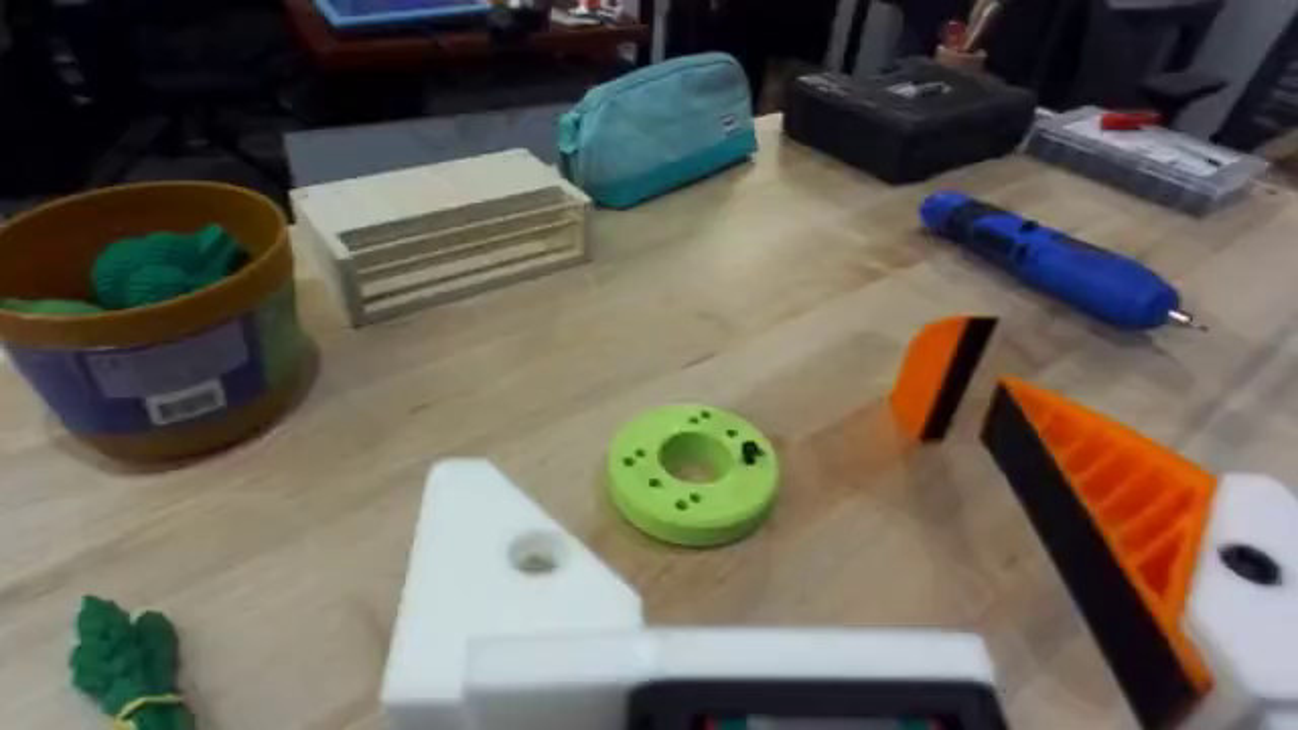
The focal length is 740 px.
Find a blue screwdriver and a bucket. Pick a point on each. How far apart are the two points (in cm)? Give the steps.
Blue screwdriver: pixel (1045, 256), depth ≈ 55.8 cm
Bucket: pixel (140, 323), depth ≈ 32.2 cm
Gap across the image ≈ 52.7 cm
Depth gap = 55.8 − 32.2 = 23.6 cm
Distance = √(gap across the image² + depth gap²) = √(52.7² + 23.6²) = 57.7 cm
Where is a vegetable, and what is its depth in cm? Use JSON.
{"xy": [124, 660], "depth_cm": 27.3}
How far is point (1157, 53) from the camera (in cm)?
194.7
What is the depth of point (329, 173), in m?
1.28
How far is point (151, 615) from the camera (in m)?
0.30
